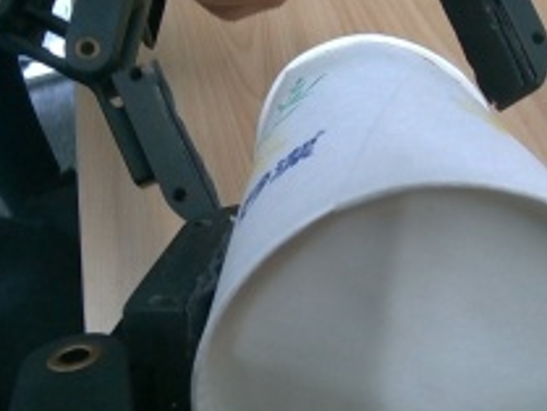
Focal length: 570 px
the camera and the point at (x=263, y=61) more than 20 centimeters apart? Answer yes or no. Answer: yes
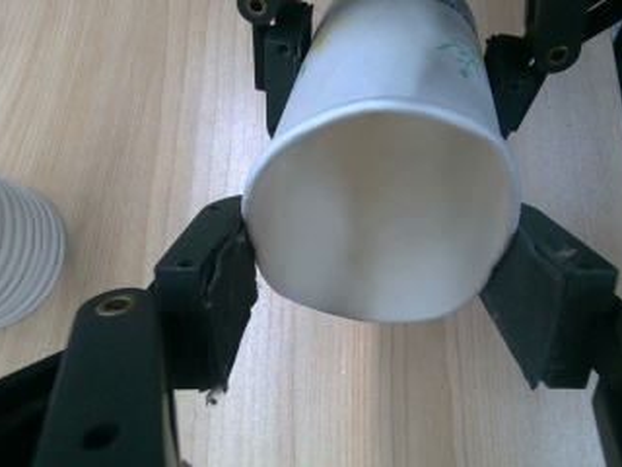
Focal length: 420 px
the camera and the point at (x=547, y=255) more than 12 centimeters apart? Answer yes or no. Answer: no
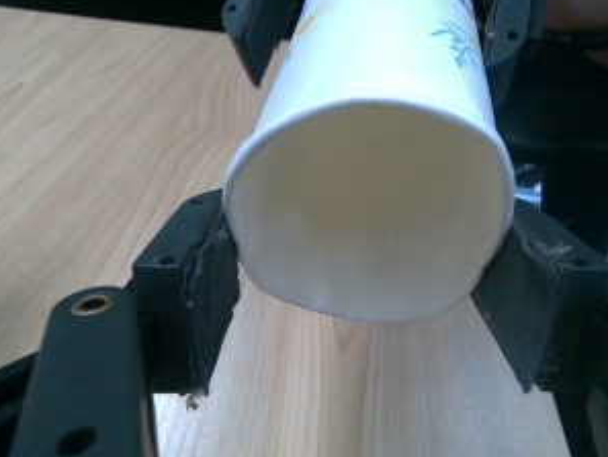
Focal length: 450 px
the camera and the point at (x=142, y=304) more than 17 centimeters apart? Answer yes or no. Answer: no
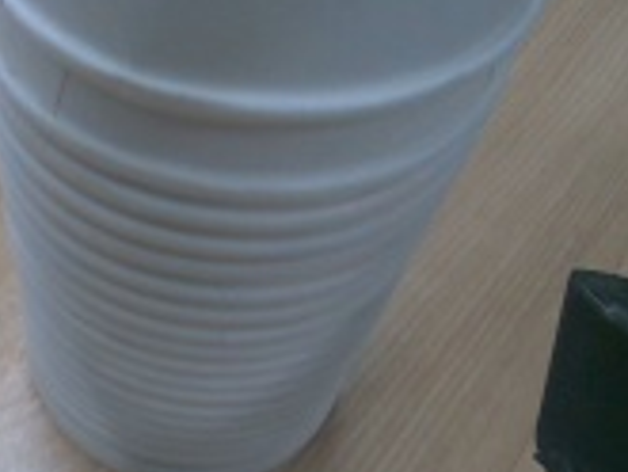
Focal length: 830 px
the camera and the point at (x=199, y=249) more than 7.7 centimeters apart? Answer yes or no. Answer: yes
